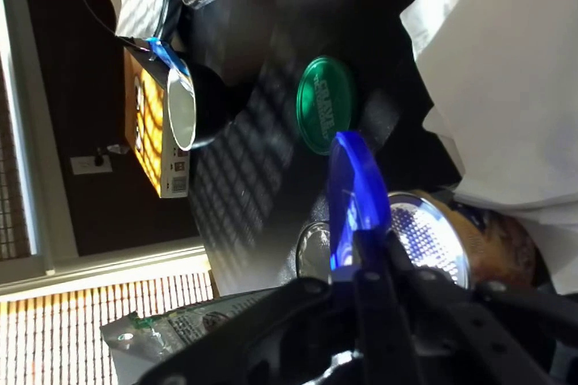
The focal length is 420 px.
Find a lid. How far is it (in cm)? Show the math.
Position in the image: (326, 90)
Edge pixels: (313, 150), (336, 59)
Apparent span = √((336 − 313)² + (150 − 59)²) = 94 px
Physical span ≈ 8.8 cm
Depth = focal length × physical span ÷ apparent span = 420 × 8.8 ÷ 94 = 39.3 cm
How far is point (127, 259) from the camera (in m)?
1.236
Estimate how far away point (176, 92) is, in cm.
57.5
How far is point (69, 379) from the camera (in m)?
1.091
